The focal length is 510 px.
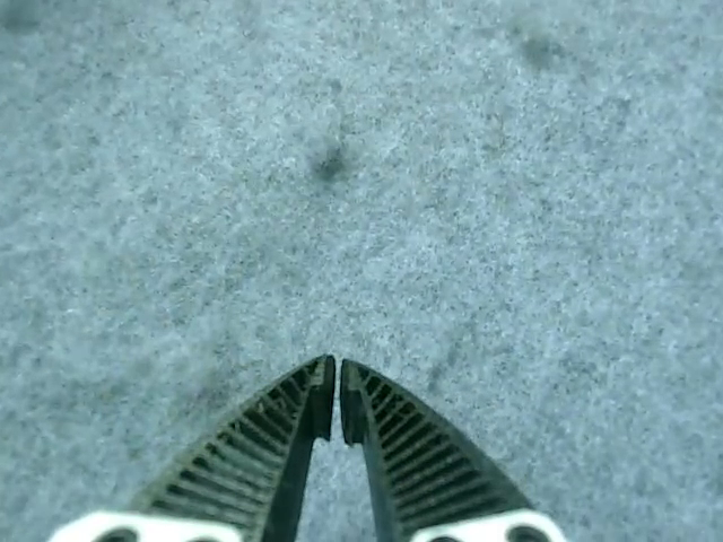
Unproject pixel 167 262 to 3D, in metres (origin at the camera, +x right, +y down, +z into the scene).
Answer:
(-0.068, -0.003, 0.169)

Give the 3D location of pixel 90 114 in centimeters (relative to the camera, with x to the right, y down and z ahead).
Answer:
(-10.9, -6.0, 19.6)

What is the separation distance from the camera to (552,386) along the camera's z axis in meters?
0.154

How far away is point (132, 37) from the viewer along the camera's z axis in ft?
0.692

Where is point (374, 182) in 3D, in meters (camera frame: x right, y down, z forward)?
(0.000, -0.032, 0.181)

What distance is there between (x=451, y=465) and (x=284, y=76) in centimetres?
16.4

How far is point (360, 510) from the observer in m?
0.141

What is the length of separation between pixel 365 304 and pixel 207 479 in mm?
87

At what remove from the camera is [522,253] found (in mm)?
171

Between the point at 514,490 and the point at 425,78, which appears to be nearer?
the point at 514,490

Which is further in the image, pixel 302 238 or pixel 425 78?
pixel 425 78

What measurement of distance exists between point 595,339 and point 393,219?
0.247 feet

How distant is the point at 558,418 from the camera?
0.150 m

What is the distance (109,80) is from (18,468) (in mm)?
144

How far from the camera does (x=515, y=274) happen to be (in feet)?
0.551

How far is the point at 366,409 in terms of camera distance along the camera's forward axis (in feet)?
0.352

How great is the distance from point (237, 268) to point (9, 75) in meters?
0.134

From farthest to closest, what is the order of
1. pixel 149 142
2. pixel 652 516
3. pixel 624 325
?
pixel 149 142
pixel 624 325
pixel 652 516

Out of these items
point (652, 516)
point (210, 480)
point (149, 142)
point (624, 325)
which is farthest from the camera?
point (149, 142)

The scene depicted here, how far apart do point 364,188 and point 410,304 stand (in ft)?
0.151

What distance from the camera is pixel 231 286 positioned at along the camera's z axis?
167 mm

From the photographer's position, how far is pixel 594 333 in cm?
16.0

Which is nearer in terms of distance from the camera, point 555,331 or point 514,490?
point 514,490
